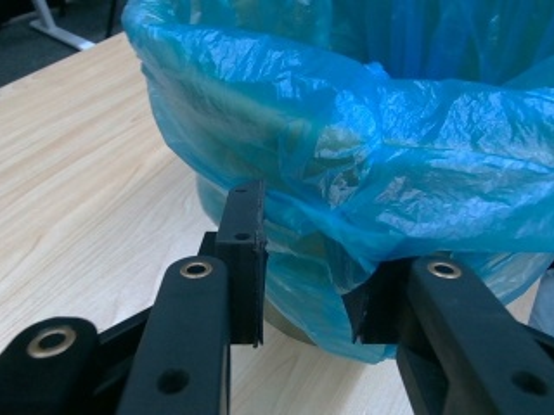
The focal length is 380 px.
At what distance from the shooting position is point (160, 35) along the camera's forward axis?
0.113 meters

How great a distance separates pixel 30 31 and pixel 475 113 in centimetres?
237.2

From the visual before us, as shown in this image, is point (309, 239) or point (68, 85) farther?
point (68, 85)

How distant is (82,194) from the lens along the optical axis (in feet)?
1.124

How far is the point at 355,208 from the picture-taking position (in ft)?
0.289

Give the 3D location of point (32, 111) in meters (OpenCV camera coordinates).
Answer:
(-0.281, -0.110, 0.420)

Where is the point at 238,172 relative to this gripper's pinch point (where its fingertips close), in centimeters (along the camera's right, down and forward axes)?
(-2.1, -1.8, 0.7)

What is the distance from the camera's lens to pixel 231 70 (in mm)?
101

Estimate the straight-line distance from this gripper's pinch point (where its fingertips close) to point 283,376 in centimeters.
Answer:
17.2

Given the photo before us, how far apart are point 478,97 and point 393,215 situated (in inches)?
1.38

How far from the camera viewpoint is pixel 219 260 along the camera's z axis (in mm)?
75

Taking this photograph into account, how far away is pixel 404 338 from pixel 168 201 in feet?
0.955

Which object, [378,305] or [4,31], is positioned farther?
[4,31]

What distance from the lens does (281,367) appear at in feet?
0.827

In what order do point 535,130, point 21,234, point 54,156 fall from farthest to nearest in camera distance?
point 54,156
point 21,234
point 535,130

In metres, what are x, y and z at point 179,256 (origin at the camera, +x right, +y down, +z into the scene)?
(-0.080, 0.040, 0.304)

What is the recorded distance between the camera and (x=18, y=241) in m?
0.306

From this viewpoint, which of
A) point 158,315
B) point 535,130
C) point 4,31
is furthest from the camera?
point 4,31

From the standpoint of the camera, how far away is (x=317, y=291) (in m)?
0.123

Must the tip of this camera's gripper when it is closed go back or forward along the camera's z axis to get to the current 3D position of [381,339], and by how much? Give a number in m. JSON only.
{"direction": "back", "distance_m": 0.023}

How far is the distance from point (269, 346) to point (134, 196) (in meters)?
0.186

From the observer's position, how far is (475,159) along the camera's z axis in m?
0.082

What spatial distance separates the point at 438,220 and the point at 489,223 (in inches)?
0.45

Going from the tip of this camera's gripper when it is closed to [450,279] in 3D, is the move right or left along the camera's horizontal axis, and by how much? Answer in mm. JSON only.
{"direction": "right", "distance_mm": 25}

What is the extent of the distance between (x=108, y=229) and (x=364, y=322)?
284 millimetres

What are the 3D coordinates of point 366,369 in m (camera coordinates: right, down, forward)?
(0.060, 0.109, 0.254)

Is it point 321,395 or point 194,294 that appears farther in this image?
point 321,395
